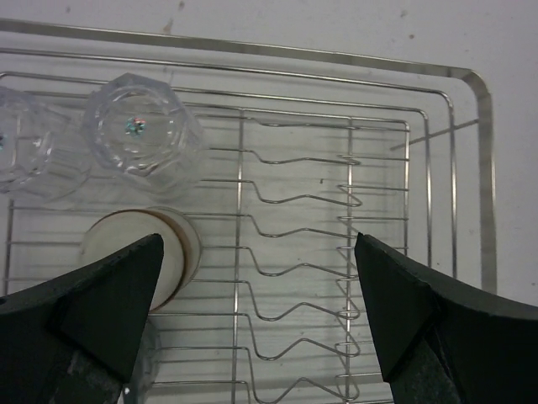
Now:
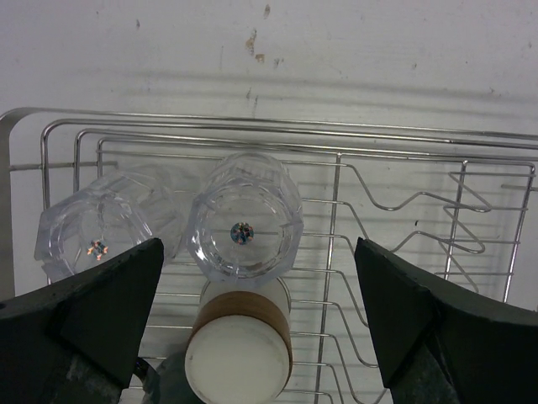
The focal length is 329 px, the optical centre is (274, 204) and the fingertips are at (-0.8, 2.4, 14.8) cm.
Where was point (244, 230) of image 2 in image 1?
[137, 123]
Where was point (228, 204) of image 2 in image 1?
[125, 104]
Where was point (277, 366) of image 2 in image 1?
[171, 259]
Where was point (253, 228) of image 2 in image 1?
[146, 123]
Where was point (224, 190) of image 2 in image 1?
[121, 91]
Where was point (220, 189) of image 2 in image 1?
[118, 90]
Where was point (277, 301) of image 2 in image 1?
[182, 229]
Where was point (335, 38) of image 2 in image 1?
[239, 28]
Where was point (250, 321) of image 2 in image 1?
[147, 218]
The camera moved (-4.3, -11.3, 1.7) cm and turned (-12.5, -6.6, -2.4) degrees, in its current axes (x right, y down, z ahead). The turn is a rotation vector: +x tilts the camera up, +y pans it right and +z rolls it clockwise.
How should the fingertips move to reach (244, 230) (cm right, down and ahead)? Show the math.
In image 1: (137, 123)
Lens distortion: small
With the camera's turn undone = (137, 123) rotated by (12.5, 6.6, 2.4) degrees = (176, 41)
Shift in y = 41 - 230 = -189 px
Pixels from centre = 41 - 204 = -163 px
Depth = (focal length × move down - pixels from centre × move ahead) / shift = (329 × (-11.3) - (-163) × 1.7) / (-189) = (-3717.7 - (-277.1)) / (-189) = -3440.6 / (-189) = 18.2 cm
Right of the camera = (x - centre x) × depth / focal length = (244 - 274) × 18.2 / 329 = -1.7 cm
Down from the camera = (y - centre y) × depth / focal length = (230 - 204) × 18.2 / 329 = 1.4 cm
Offset = (right, down, depth) - fingertips = (-1.7, 1.4, 18.2) - (-0.8, 2.4, 14.8) = (-0.9, -1.0, 3.4) cm
Between the fingers? no
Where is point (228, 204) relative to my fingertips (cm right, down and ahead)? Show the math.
In image 1: (125, 104)
Lens distortion: small
With the camera's turn undone = (125, 104) rotated by (12.5, 6.6, 2.4) degrees = (163, 19)
Shift in y = 19 - 204 = -185 px
Pixels from centre = 19 - 204 = -185 px
Depth = (focal length × move down - pixels from centre × move ahead) / shift = (329 × (-11.3) - (-185) × 1.7) / (-185) = (-3717.7 - (-314.5)) / (-185) = -3403.2 / (-185) = 18.4 cm
Right of the camera = (x - centre x) × depth / focal length = (228 - 274) × 18.4 / 329 = -2.6 cm
Down from the camera = (y - centre y) × depth / focal length = (204 - 204) × 18.4 / 329 = 0.0 cm
Offset = (right, down, depth) - fingertips = (-2.6, 0.0, 18.4) - (-0.8, 2.4, 14.8) = (-1.8, -2.4, 3.6) cm
Between the fingers? no
